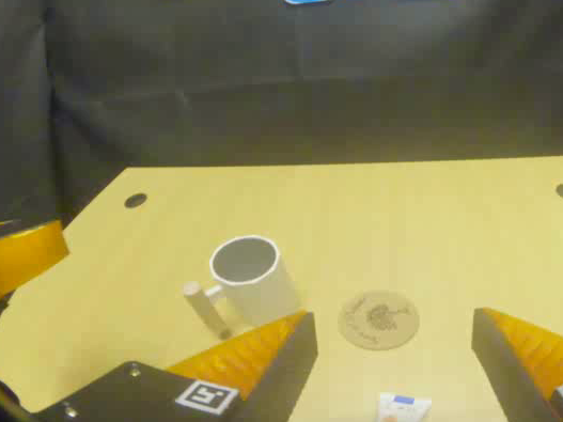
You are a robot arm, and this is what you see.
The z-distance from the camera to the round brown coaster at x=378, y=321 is 34 centimetres.
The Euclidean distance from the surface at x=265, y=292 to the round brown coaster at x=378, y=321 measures 12 centimetres.
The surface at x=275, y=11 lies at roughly 54 centimetres from the camera.
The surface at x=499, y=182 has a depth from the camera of 49 centimetres.
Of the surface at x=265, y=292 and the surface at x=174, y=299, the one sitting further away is the surface at x=174, y=299.
